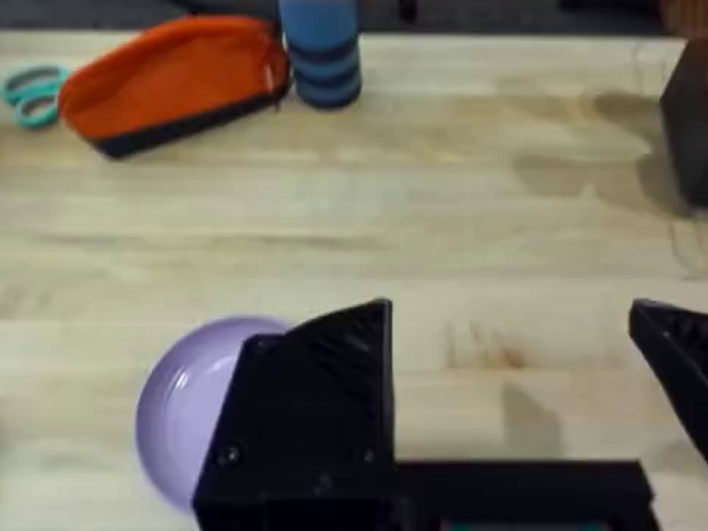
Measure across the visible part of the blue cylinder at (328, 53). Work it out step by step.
Physical span ≈ 7.1 cm
Edges: (290, 55), (359, 52)
Span in the image = √((359 − 290)² + (55 − 52)²) = 69 px
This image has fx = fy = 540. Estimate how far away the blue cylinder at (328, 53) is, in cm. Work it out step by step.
Distance = focal length × physical span / span in the image = 540 × 7.1 / 69 = 55.6 cm
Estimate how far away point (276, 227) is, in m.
0.559
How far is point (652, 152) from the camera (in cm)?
59.6
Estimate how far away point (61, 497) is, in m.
0.463
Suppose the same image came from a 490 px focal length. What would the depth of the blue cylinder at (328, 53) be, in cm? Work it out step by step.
Distance = focal length × physical span / span in the image = 490 × 7.1 / 69 = 50.4 cm
